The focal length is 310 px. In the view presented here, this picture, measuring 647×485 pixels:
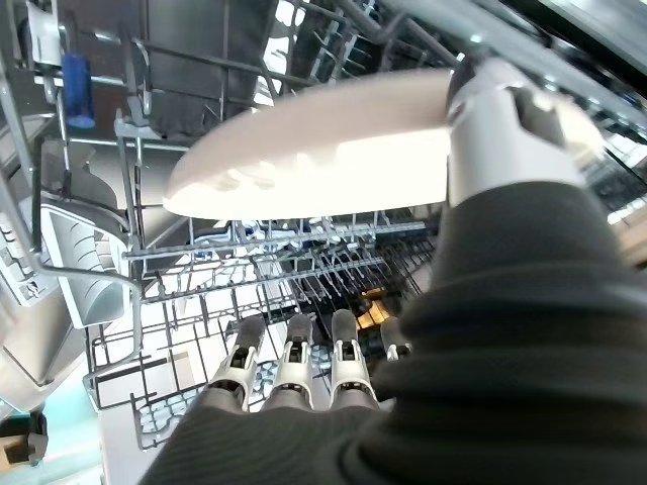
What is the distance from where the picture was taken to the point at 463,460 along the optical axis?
48 millimetres
